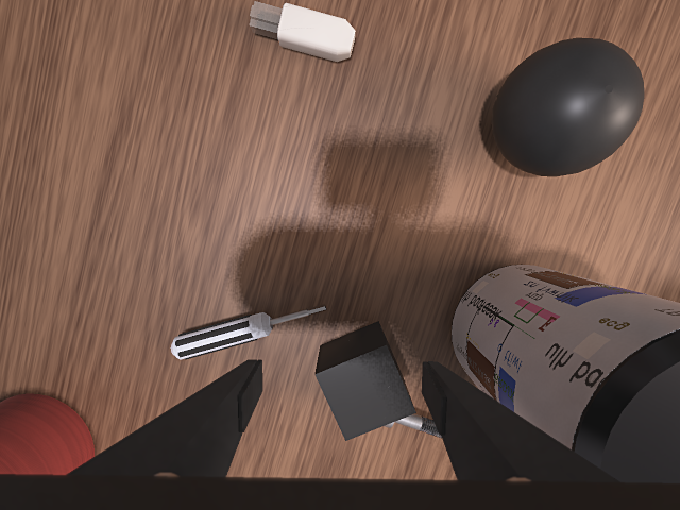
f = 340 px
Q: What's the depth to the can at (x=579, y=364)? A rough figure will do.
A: About 97mm.
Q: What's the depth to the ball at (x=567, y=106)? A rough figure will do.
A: About 130mm.
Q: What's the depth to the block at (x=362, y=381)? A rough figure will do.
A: About 161mm.
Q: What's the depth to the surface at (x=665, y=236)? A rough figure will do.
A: About 188mm.
